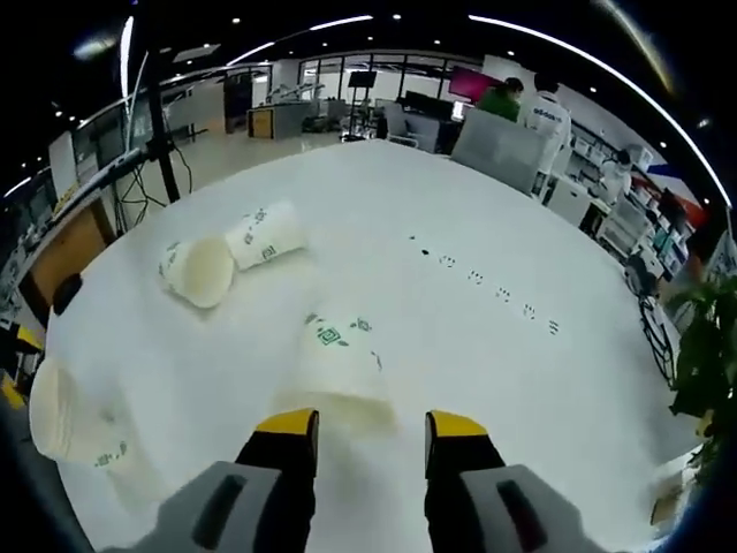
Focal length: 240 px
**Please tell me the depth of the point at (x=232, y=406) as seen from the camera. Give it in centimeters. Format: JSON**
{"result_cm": 15.1}

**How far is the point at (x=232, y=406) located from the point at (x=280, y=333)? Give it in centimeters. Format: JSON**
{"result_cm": 7.9}

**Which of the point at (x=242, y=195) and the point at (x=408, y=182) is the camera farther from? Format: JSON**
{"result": "point at (x=408, y=182)"}

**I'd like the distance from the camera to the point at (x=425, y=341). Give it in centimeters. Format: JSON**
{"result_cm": 21.6}

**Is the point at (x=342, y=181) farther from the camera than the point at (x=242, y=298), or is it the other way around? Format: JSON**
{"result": "point at (x=342, y=181)"}

